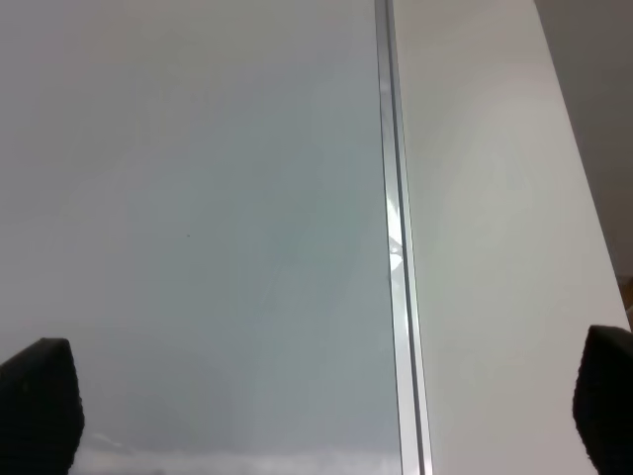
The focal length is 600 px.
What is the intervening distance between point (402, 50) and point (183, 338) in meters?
0.350

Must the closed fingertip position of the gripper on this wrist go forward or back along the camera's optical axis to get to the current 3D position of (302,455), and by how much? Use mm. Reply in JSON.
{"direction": "forward", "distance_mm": 218}

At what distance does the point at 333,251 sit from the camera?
16.72 inches

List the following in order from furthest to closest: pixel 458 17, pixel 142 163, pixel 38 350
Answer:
pixel 458 17 > pixel 142 163 > pixel 38 350

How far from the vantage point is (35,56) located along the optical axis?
0.514m

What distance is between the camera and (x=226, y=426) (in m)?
0.343

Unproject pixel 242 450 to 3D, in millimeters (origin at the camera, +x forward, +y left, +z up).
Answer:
(336, 42, -118)

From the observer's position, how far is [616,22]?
0.705 m

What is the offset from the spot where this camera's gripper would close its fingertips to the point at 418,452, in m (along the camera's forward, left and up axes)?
(0.226, -0.055, -0.092)

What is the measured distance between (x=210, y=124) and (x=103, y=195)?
106 mm

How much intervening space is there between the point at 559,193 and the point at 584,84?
15.01 inches

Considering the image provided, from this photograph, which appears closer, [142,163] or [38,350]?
[38,350]

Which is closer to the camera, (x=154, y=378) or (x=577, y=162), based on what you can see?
(x=154, y=378)

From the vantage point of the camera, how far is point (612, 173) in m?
0.941

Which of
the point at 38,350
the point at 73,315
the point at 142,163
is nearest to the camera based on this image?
the point at 38,350

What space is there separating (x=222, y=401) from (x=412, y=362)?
0.393 feet

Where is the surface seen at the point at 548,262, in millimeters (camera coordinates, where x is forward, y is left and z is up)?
(439, -166, -18)

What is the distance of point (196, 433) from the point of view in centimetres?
33.9

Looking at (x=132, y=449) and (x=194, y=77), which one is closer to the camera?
(x=132, y=449)

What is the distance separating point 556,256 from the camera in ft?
1.453

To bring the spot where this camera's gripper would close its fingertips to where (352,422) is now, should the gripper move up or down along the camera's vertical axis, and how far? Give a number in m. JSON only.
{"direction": "down", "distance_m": 0.077}

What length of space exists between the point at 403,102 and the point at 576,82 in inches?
14.88

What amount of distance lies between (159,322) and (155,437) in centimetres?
7.2

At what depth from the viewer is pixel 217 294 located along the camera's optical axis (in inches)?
15.50

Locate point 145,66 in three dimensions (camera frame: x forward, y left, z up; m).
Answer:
(0.523, 0.149, 0.147)

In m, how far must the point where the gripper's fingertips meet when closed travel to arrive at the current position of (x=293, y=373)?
0.253

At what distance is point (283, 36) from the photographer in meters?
0.570
